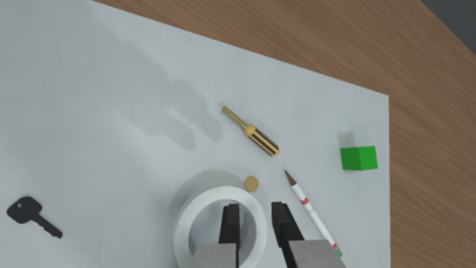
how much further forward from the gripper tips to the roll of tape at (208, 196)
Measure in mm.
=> 57 millimeters.
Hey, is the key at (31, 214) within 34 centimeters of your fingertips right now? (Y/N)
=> Y.
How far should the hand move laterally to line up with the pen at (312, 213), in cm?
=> Right 8.7 centimeters.
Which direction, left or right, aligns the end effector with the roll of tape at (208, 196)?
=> Left.
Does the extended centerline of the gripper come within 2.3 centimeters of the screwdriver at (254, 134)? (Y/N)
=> N.
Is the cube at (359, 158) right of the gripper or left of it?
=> Right.
